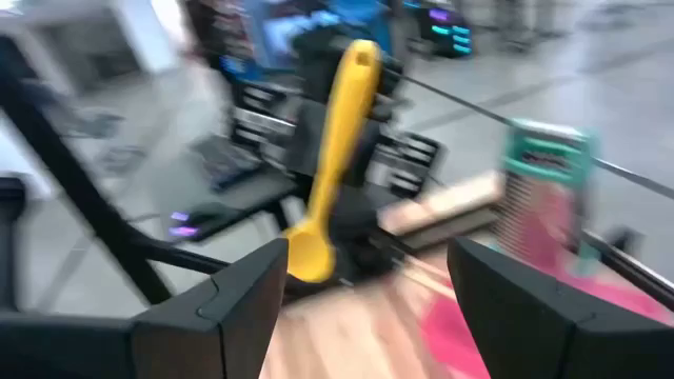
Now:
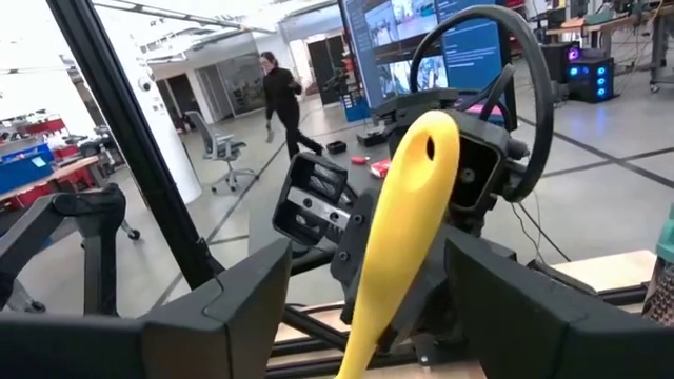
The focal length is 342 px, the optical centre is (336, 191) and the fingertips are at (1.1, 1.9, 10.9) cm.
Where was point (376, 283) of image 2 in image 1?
[337, 164]
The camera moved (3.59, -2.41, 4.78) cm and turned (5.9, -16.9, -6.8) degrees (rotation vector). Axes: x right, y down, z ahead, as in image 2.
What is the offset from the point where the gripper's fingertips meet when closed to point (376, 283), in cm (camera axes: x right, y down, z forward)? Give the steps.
Same point in image 1: (337, 164)
Lens distortion: small
With the camera's turn undone = (337, 164) rotated by (-5.9, 16.9, 6.8) degrees = (442, 206)
Shift in y = 206 − 283 = -77 px
Pixels from centre = 206 − 191 = 15 px
Depth = (focal length × move down − pixels from centre × move ahead) ÷ shift = (342 × (-2.41) − 15 × 4.78) ÷ (-77) = (-824.22 − 71.7) ÷ (-77) = -895.92 ÷ (-77) = 11.6 cm
Right of the camera = (x − centre x) × depth ÷ focal length = (376 − 336) × 11.6 ÷ 342 = 1.4 cm
Down from the camera = (y − centre y) × depth ÷ focal length = (283 − 191) × 11.6 ÷ 342 = 3.1 cm
Offset = (right, down, depth) − fingertips = (1.4, 3.1, 11.6) − (1.1, 1.9, 10.9) = (0.3, 1.2, 0.7) cm
Between the fingers? maybe
